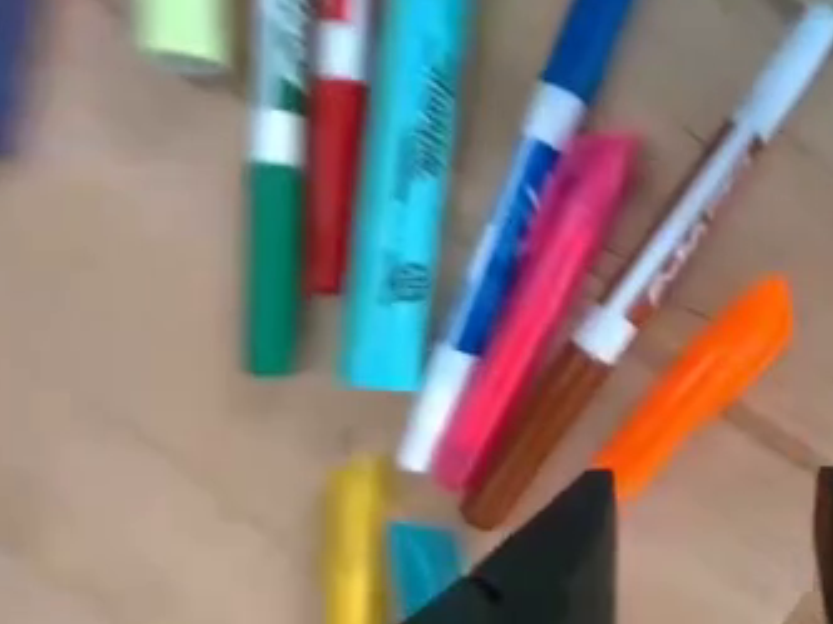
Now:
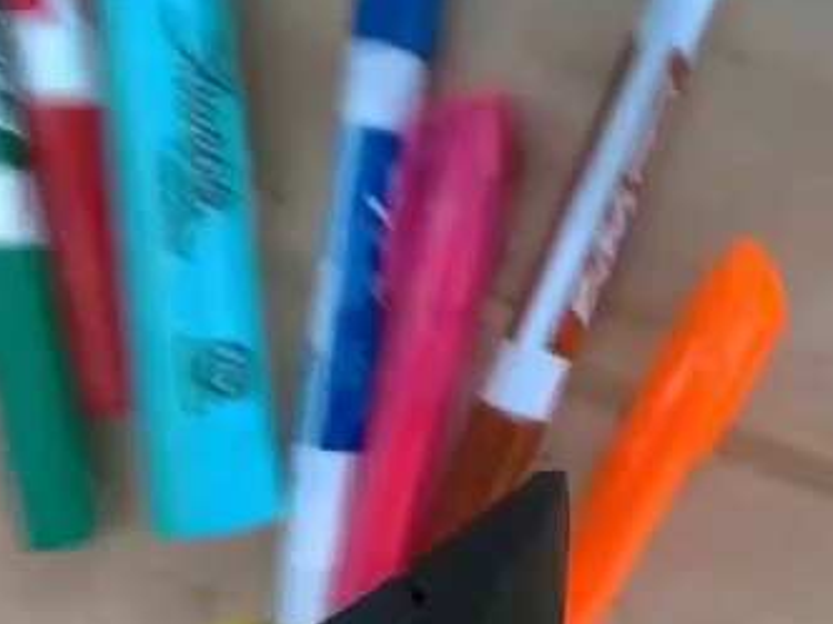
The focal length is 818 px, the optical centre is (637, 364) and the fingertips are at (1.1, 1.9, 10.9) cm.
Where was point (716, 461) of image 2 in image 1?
[720, 423]
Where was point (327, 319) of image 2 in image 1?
[480, 263]
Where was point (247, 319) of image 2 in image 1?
[427, 251]
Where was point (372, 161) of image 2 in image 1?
[536, 164]
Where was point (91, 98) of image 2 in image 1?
[362, 82]
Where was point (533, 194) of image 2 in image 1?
[637, 209]
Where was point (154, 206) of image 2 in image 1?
[391, 162]
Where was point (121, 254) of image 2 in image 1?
[360, 189]
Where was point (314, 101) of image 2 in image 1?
[508, 116]
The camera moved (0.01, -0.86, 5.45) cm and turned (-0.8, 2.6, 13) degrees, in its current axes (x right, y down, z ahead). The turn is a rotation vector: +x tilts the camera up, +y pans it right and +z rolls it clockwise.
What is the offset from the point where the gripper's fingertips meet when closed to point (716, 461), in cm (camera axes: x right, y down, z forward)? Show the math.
Same point in image 1: (720, 423)
Lens distortion: small
With the camera's turn undone = (720, 423) rotated by (0.8, -2.6, -13) degrees = (693, 396)
Shift in y = 396 - 461 = -65 px
Pixels from centre = 396 - 364 = 32 px
Depth = (focal length * move down - pixels from centre * move ahead) / shift = (818 * (-0.86) - 32 * 5.45) / (-65) = (-703.48 - 174.4) / (-65) = -877.88 / (-65) = 13.5 cm
Right of the camera = (x - centre x) * depth / focal length = (716 - 637) * 13.5 / 818 = 1.3 cm
Down from the camera = (y - centre y) * depth / focal length = (461 - 364) * 13.5 / 818 = 1.6 cm
Offset = (right, down, depth) - fingertips = (1.3, 1.6, 13.5) - (1.1, 1.9, 10.9) = (0.2, -0.3, 2.6) cm
Would closing now pinch that exact spot? no
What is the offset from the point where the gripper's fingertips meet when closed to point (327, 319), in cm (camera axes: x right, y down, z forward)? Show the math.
Same point in image 1: (480, 263)
Lens distortion: small
With the camera's turn undone = (480, 263) rotated by (0.8, -2.6, -13) degrees = (421, 293)
Shift in x = 421 - 327 = 94 px
Pixels from centre = 421 - 637 = -216 px
Depth = (focal length * move right - pixels from centre * move ahead) / shift = (818 * 0.01 - (-216) * 5.45) / 94 = (8.18 - (-1177.2)) / 94 = 1185.38 / 94 = 12.6 cm
Right of the camera = (x - centre x) * depth / focal length = (327 - 637) * 12.6 / 818 = -4.8 cm
Down from the camera = (y - centre y) * depth / focal length = (319 - 364) * 12.6 / 818 = -0.7 cm
Offset = (right, down, depth) - fingertips = (-4.8, -0.7, 12.6) - (1.1, 1.9, 10.9) = (-5.9, -2.6, 1.7) cm
Would closing now pinch that exact spot? no
